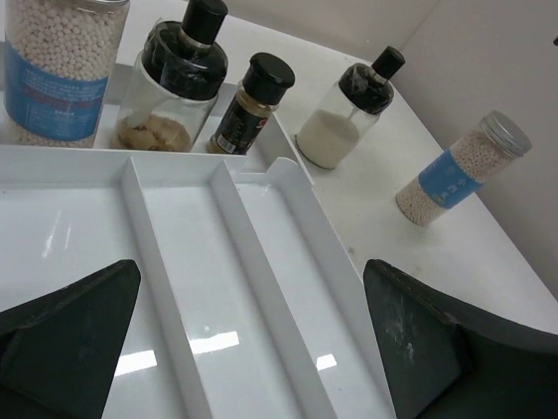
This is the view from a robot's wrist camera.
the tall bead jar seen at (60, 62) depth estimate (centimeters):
21
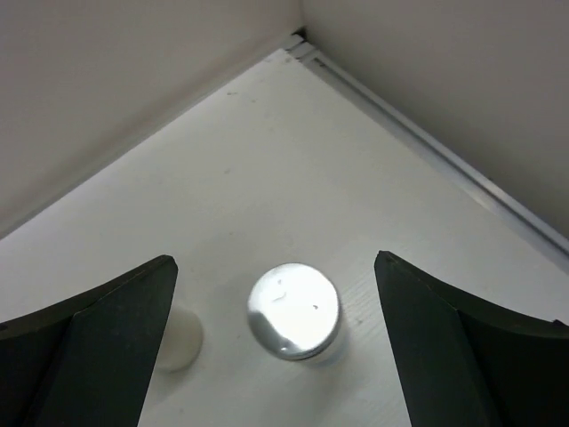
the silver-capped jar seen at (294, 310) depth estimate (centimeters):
21
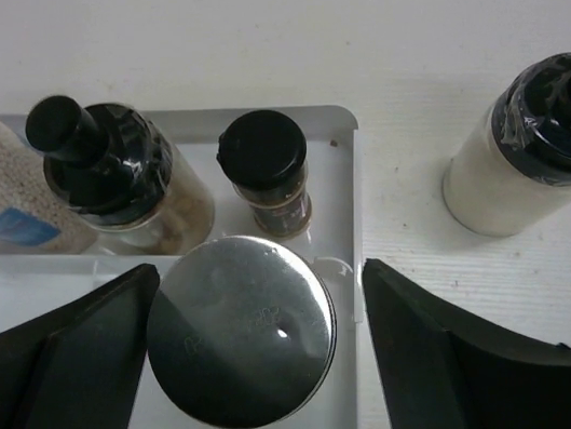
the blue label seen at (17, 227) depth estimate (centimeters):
23
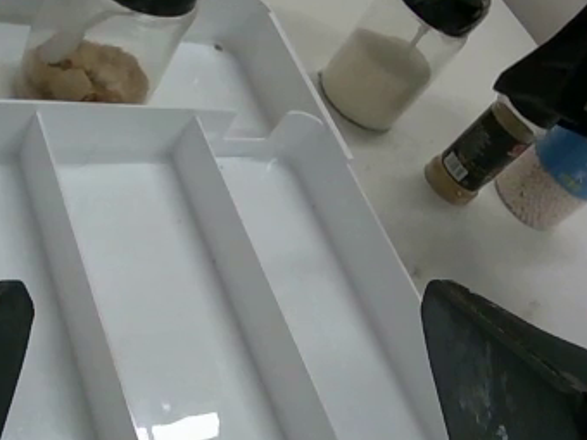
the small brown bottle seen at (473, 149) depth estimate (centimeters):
45
